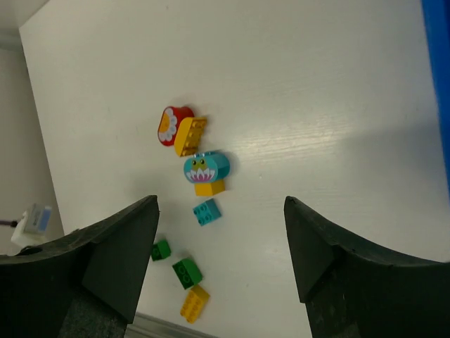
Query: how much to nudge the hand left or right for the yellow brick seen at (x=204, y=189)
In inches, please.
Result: 1.3 inches to the left
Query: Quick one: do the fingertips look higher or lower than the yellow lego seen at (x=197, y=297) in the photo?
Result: higher
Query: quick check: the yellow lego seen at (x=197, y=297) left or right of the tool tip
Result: left
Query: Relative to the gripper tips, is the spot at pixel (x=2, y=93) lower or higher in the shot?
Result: higher
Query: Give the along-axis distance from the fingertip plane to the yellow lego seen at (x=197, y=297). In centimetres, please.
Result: 4.9 centimetres
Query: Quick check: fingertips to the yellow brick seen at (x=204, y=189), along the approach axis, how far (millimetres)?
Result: 151 millimetres
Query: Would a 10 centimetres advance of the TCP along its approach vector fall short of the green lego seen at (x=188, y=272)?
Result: no
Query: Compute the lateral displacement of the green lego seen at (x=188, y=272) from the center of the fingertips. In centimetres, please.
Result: 6.7 centimetres to the left
